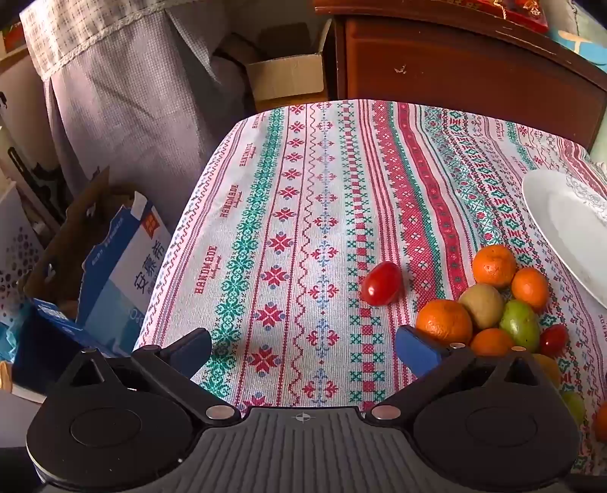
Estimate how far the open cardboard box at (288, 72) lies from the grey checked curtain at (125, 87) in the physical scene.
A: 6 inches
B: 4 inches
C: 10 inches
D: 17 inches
C: 10 inches
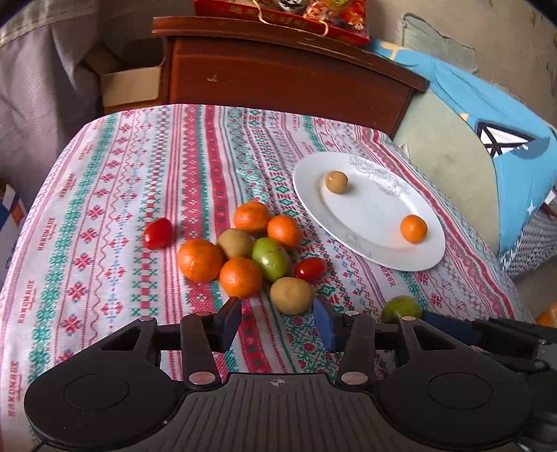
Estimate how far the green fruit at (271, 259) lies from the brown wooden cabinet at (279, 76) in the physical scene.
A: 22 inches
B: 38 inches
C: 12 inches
C: 12 inches
